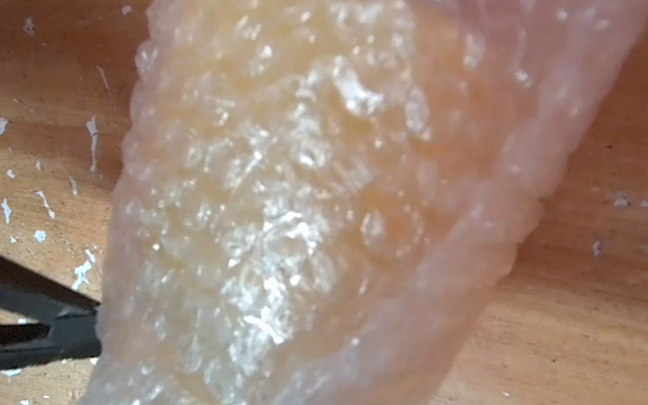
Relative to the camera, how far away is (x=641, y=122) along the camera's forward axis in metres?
0.144

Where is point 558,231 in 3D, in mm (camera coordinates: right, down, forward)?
(70, 9, 151)

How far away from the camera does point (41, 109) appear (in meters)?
0.197

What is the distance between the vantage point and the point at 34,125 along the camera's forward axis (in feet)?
0.649

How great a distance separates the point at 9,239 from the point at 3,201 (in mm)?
17

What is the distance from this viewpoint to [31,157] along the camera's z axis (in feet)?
0.653

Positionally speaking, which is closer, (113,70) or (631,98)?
(631,98)

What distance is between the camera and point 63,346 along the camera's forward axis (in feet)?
0.476

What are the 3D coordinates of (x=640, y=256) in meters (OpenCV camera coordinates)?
(0.091, 0.015, 0.146)

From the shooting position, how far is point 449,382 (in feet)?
0.525

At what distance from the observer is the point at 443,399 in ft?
0.527

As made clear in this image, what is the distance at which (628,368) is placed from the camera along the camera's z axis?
0.484ft

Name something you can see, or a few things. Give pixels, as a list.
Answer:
- yellow goblet (297,167)

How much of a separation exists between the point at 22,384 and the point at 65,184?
94mm

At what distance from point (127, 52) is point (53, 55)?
1.48 inches

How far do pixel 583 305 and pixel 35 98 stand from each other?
0.222 meters

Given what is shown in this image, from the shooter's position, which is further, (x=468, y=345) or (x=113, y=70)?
(x=113, y=70)
